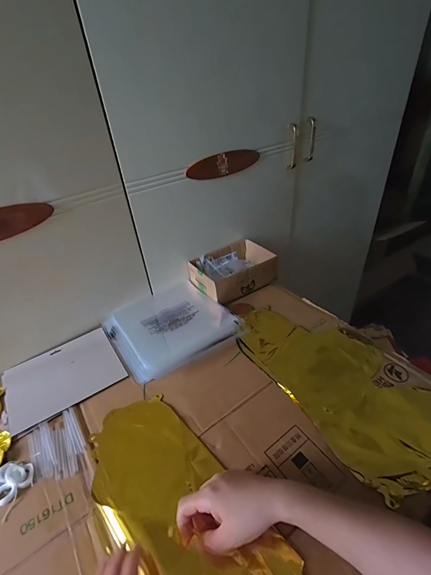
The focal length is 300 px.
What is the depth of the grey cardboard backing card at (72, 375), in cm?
56.4
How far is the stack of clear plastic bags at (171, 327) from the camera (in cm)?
63.7
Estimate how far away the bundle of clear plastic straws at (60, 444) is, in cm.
44.9
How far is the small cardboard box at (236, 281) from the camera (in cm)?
72.7
